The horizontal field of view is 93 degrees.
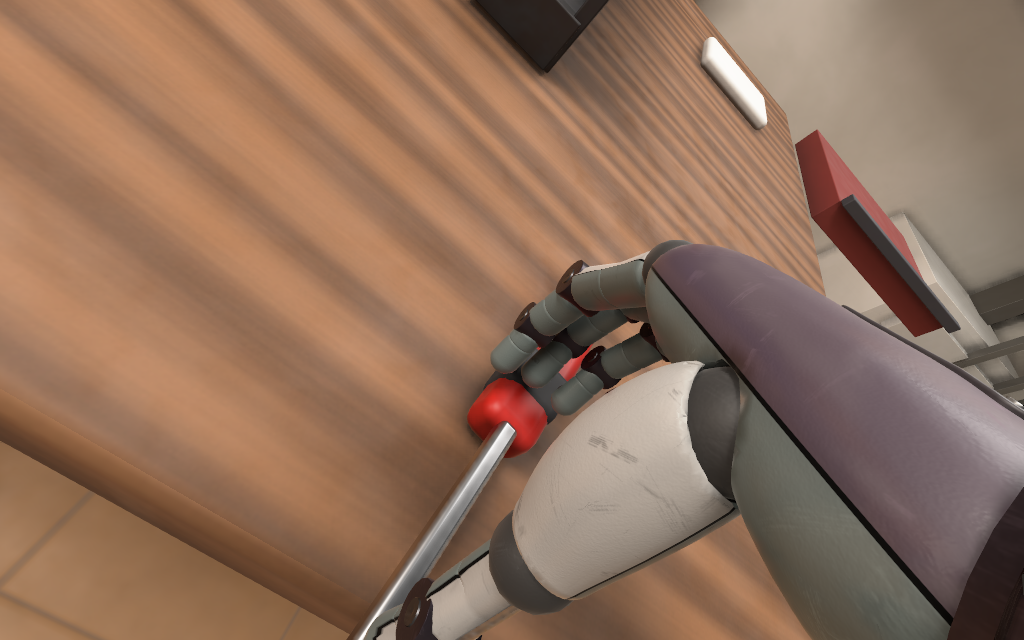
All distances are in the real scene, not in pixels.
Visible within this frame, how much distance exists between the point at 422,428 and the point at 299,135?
0.159 meters

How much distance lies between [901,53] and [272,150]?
2.065m

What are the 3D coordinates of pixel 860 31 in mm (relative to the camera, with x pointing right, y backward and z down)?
(1117, -1569, -925)

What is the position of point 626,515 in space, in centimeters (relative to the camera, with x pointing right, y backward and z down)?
(1.9, -8.3, 3.3)

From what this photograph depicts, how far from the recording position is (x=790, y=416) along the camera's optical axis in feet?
0.217

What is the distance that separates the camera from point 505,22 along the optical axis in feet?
1.398

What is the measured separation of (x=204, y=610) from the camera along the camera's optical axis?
2.284 feet

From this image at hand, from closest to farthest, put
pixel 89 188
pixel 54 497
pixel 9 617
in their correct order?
1. pixel 89 188
2. pixel 9 617
3. pixel 54 497

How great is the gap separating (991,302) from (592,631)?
250.1 centimetres

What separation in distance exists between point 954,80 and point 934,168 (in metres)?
0.302

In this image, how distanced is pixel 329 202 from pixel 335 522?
5.79 inches

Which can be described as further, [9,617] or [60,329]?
[9,617]

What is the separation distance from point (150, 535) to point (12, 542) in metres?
0.142

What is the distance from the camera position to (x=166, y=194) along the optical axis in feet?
0.632

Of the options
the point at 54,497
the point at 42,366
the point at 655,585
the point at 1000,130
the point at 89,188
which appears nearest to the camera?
the point at 42,366

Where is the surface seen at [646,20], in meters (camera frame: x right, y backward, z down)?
(0.213, -0.774, -0.474)

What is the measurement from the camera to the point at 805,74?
1689mm

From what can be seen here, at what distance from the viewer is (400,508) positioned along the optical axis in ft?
0.638

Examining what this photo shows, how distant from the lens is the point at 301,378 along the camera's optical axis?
0.634 feet

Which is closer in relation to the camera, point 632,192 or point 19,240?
point 19,240

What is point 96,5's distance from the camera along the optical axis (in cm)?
21.0

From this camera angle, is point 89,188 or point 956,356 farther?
point 956,356

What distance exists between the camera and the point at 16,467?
64.5 centimetres
